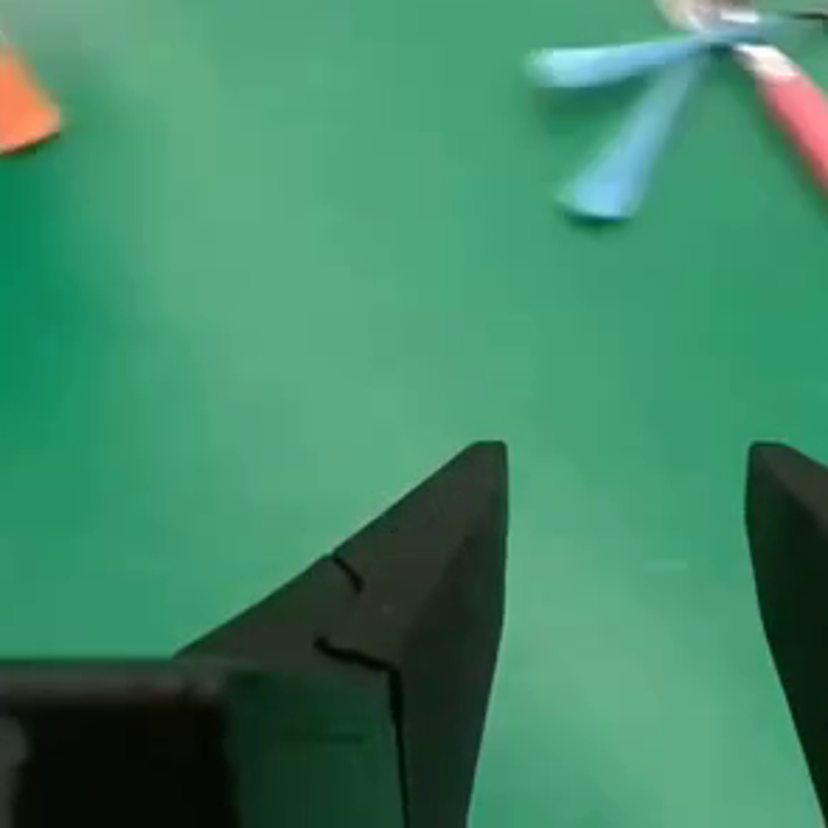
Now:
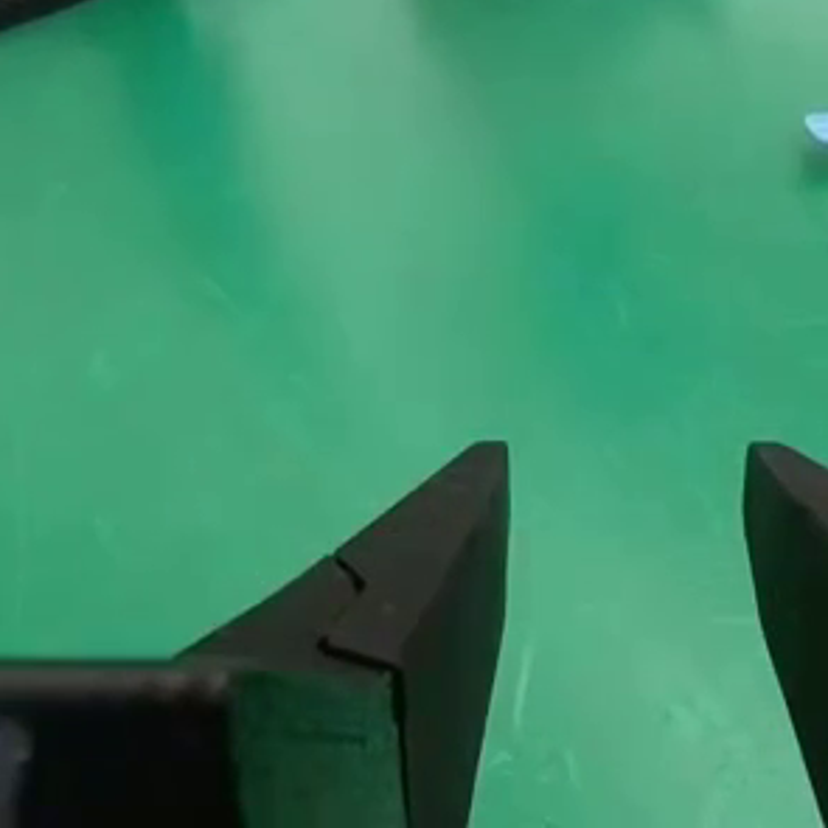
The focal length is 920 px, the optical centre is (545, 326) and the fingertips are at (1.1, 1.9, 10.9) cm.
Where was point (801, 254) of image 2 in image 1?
[529, 223]
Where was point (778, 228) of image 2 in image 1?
[508, 189]
